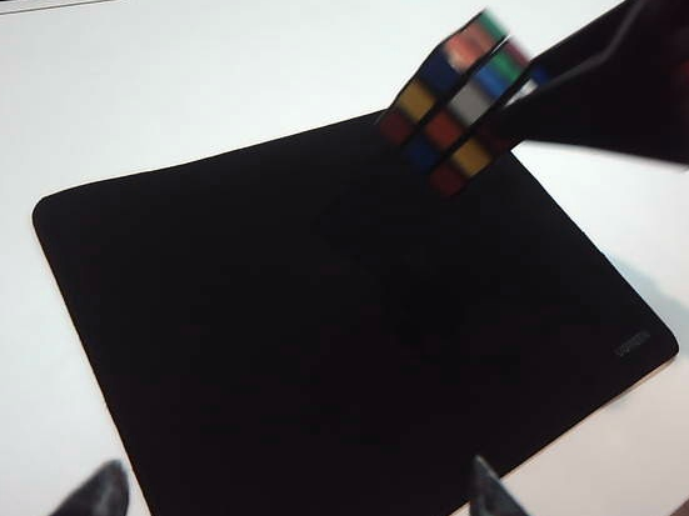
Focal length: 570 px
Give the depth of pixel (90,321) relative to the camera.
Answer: About 334 mm from the camera.
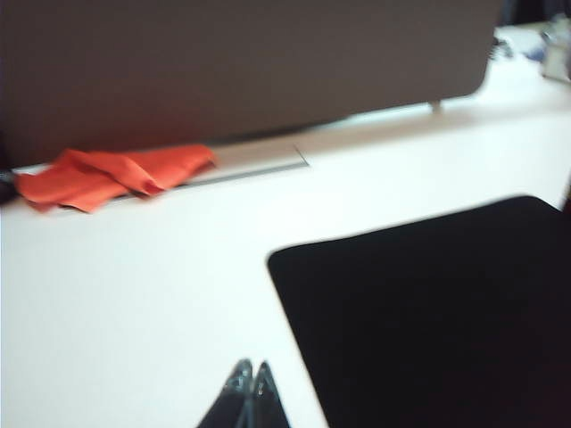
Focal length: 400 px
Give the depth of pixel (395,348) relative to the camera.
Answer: About 344 mm from the camera.
